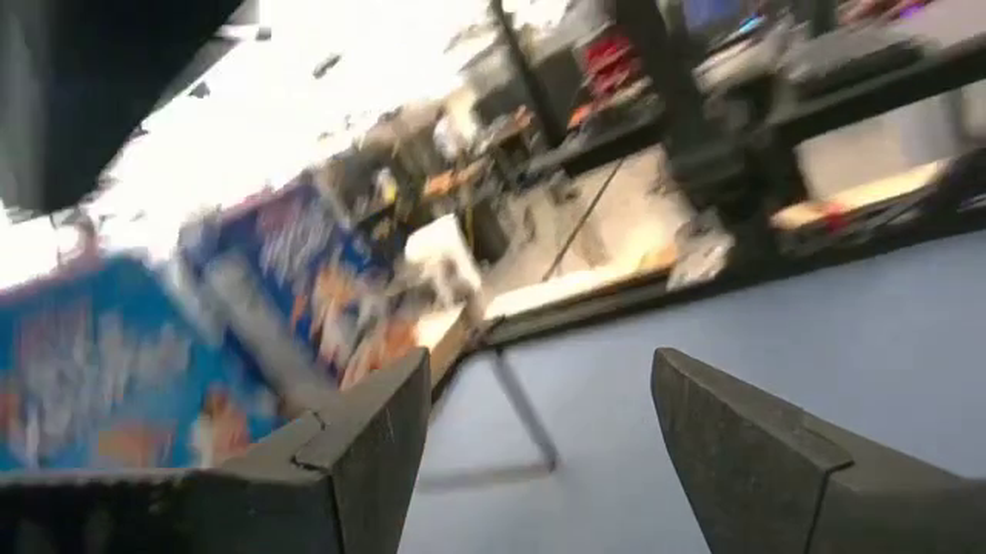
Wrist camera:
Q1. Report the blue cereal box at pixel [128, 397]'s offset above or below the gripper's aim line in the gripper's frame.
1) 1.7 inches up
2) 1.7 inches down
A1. 2)

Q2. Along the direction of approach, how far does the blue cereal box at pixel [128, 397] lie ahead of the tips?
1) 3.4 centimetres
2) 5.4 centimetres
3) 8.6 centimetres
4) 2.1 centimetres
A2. 2)

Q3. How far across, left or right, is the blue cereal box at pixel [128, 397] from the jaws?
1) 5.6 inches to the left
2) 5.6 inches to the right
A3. 1)

